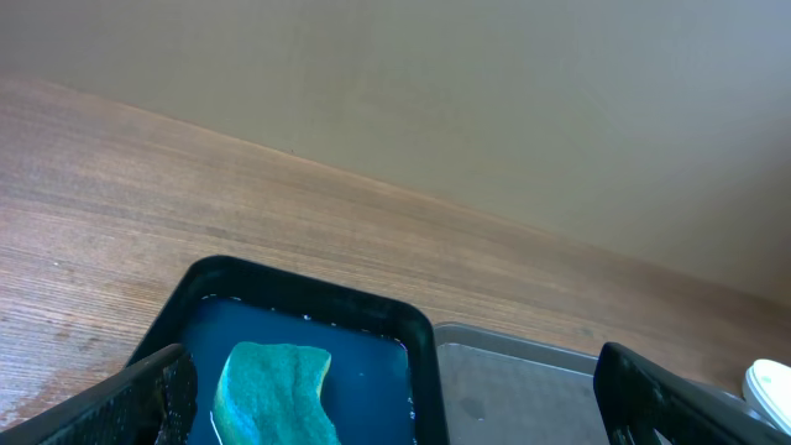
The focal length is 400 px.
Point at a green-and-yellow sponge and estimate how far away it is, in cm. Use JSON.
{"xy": [267, 412], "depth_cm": 22.2}
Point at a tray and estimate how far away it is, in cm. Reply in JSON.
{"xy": [240, 302], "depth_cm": 31.3}
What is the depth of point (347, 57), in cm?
53.6
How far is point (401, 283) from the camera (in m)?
0.424
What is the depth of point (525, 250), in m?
0.610
